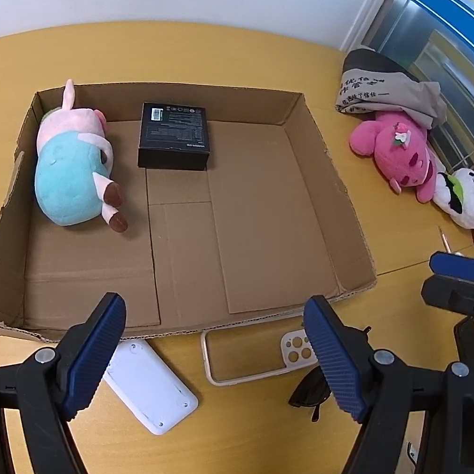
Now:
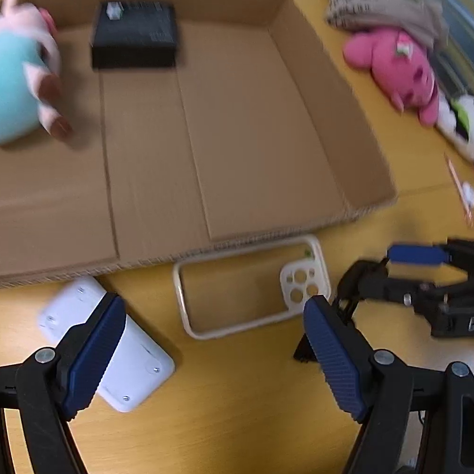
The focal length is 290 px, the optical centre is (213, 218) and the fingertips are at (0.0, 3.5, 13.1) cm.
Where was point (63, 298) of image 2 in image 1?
[119, 351]
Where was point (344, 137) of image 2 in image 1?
[340, 230]
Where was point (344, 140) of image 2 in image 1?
[340, 233]
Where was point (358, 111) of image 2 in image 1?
[350, 209]
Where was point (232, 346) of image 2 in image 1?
[242, 391]
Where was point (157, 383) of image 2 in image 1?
[185, 415]
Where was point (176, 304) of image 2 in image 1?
[201, 359]
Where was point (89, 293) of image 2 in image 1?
[139, 348]
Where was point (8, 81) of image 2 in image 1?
[78, 183]
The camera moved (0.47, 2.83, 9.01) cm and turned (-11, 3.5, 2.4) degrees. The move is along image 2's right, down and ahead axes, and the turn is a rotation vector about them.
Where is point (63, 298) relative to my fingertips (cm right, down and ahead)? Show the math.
In image 1: (119, 351)
Lens distortion: too large to triangulate
Depth by eye ≈ 19.4 cm
Right of the camera ≈ -11.5 cm
Down from the camera ≈ 6.1 cm
Offset = (right, down, depth) − fingertips = (-11.5, 6.1, 19.4) − (0.0, 3.5, 13.1) = (-11.5, 2.6, 6.3) cm
If I closed now, would that point be between the fingertips? no
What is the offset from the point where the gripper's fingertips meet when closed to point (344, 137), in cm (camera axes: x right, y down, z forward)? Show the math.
In image 1: (340, 230)
Lens distortion: too large to triangulate
Depth by eye ≈ 29.5 cm
Right of the camera ≈ 14.9 cm
Down from the camera ≈ -9.2 cm
Offset = (right, down, depth) − fingertips = (14.9, -9.2, 29.5) − (0.0, 3.5, 13.1) = (14.9, -12.7, 16.4) cm
If I closed now, would that point be between the fingertips? no
